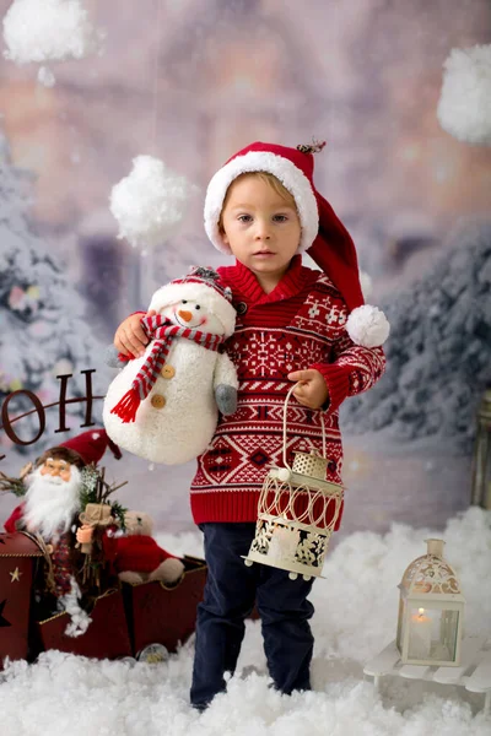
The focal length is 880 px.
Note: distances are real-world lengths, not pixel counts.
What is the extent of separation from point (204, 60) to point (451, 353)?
39.4 inches

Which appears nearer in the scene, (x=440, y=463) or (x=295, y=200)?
(x=295, y=200)

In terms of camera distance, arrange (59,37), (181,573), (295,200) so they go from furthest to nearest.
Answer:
(59,37) > (181,573) > (295,200)

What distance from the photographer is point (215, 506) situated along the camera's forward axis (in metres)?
1.38

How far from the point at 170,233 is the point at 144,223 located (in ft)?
0.27

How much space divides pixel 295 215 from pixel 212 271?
0.16 meters

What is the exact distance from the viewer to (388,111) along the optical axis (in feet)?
7.50

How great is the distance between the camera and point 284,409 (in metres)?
1.35

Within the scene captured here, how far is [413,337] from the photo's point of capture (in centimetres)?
236

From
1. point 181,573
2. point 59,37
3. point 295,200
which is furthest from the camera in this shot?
point 59,37

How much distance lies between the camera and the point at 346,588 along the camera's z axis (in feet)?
6.61

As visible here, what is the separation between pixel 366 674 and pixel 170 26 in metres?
1.62

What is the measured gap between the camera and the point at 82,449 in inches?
64.3

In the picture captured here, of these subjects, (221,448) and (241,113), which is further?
(241,113)

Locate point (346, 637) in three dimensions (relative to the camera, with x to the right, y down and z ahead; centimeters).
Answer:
(21, 55, 178)

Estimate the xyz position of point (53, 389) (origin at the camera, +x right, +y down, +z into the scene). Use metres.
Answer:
(-0.49, 0.06, 2.27)

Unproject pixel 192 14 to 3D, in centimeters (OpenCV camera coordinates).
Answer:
(-14, -90, 223)

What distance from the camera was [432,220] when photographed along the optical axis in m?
2.33

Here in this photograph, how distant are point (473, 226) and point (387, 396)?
1.67 ft

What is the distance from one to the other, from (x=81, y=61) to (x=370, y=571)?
1448mm

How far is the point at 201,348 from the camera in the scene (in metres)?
1.35

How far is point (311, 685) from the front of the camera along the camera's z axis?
150 centimetres
